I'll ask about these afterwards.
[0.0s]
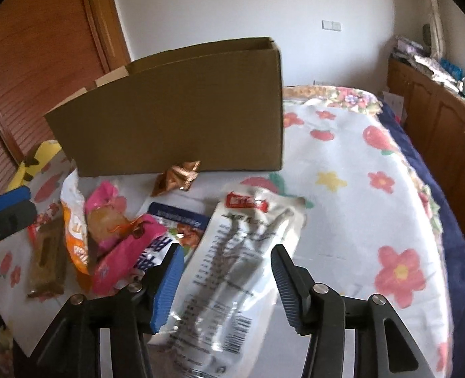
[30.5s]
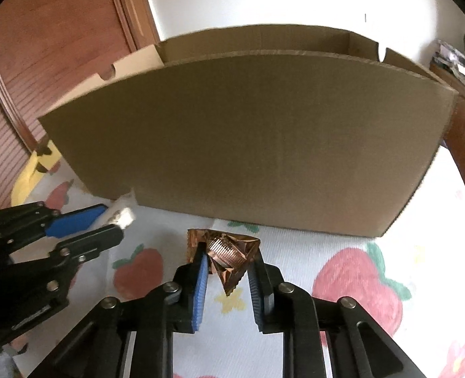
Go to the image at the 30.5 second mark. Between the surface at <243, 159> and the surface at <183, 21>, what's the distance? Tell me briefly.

Close to 206.3 cm.

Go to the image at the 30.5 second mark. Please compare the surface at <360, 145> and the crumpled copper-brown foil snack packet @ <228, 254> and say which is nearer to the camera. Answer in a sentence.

It looks like the surface at <360, 145> is nearer.

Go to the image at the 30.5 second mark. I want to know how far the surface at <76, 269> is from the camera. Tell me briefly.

9.9 cm from the camera.

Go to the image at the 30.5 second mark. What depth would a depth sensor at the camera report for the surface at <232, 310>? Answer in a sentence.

It's about 11.9 cm away.

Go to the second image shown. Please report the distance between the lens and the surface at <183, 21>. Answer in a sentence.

The surface at <183, 21> sits about 140.5 cm away.

